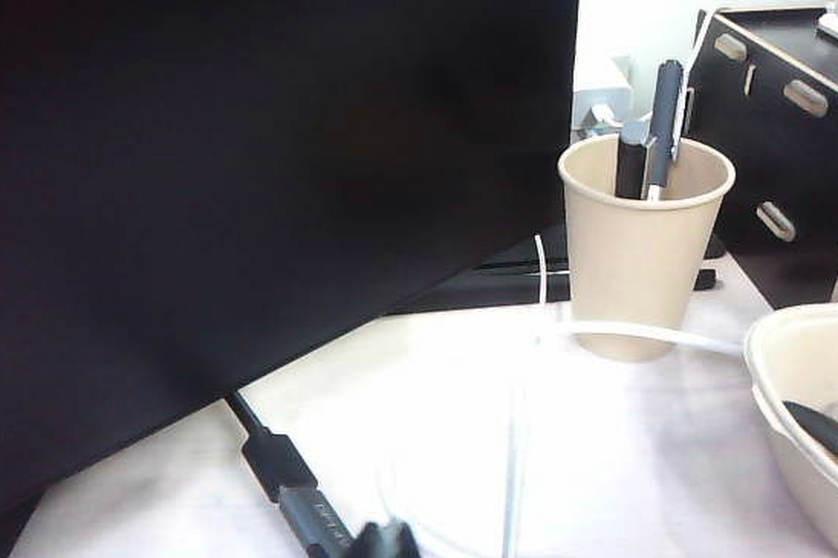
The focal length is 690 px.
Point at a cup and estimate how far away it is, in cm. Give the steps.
Pixel: (636, 251)
Edge pixels: (568, 227), (709, 235)
Size in the image = sqrt((709 - 568)^2 + (235 - 227)^2) = 141 px
Physical size ≈ 6.0 cm
Distance = focal length * physical size / size in the image = 690 * 6.0 / 141 = 29.4 cm
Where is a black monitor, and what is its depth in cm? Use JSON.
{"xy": [250, 121], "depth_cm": 21.7}
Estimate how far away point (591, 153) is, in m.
0.327
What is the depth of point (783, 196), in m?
0.347
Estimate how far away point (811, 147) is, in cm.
32.1
